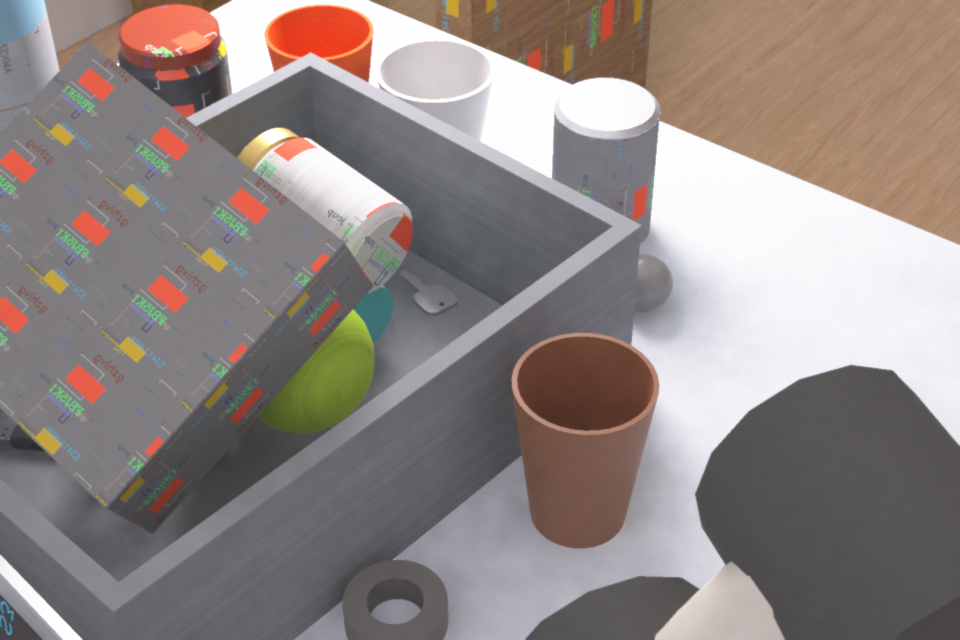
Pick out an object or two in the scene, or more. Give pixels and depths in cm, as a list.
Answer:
- can [608, 145]: 102.3 cm
- cup [579, 462]: 82.4 cm

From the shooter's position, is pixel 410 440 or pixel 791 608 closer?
pixel 791 608

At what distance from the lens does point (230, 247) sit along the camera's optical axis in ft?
2.61

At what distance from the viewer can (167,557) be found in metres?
0.73

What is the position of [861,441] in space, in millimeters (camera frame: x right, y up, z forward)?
(127, -40, 501)

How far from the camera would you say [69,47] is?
3.04 meters

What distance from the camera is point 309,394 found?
2.762ft

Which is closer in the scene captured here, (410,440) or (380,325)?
(410,440)

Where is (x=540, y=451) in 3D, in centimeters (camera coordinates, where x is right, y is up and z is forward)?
(3.4, -7.3, 83.2)

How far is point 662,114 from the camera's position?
2.85 meters

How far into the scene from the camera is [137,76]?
1.12 meters

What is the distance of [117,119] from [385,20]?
1.794 feet

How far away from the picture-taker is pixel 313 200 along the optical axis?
0.93 meters

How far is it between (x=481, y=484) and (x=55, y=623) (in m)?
0.35

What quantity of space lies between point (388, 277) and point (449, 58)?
276 mm

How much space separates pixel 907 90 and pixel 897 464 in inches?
100.95

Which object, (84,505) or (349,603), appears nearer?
(349,603)

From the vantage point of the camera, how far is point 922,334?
1.03 metres
